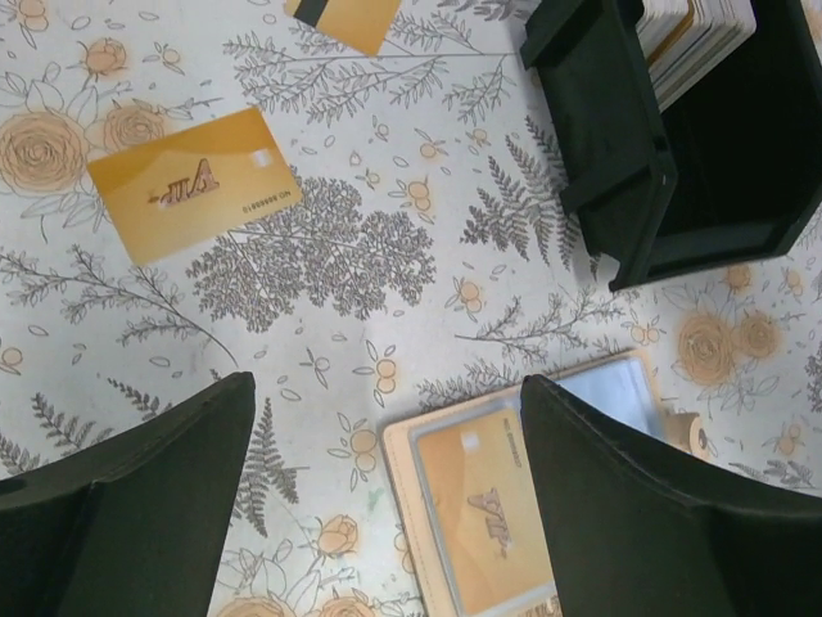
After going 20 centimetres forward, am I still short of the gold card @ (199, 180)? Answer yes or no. No
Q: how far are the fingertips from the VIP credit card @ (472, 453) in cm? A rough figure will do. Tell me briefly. Approximately 13 centimetres.
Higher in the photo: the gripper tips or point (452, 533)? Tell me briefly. In the photo, the gripper tips appear higher than point (452, 533).
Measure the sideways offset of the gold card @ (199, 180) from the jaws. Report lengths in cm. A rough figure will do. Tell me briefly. 9 centimetres to the left.
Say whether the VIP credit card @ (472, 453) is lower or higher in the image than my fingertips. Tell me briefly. In the image, the VIP credit card @ (472, 453) appears lower than the fingertips.
